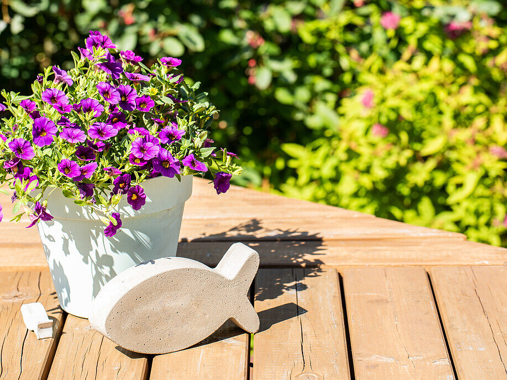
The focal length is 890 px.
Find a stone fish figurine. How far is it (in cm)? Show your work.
Position in the image: (177, 301)
Endpoints: (90, 322), (252, 279)
Size in pixels = sqrt((252 - 90)**2 + (322 - 279)**2) = 168 px
Physical size ~ 19.9 cm
Depth = focal length * physical size / size in pixels = 890 * 19.9 / 168 = 105.4 cm
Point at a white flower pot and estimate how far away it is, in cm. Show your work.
Position in the image: (109, 253)
Endpoints: (50, 272), (190, 194)
Size in pixels = sqrt((190 - 50)**2 + (272 - 194)**2) = 160 px
Physical size ~ 20.0 cm
Depth = focal length * physical size / size in pixels = 890 * 20.0 / 160 = 111.2 cm
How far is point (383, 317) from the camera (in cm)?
115.2
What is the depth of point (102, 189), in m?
1.057
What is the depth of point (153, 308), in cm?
105.3
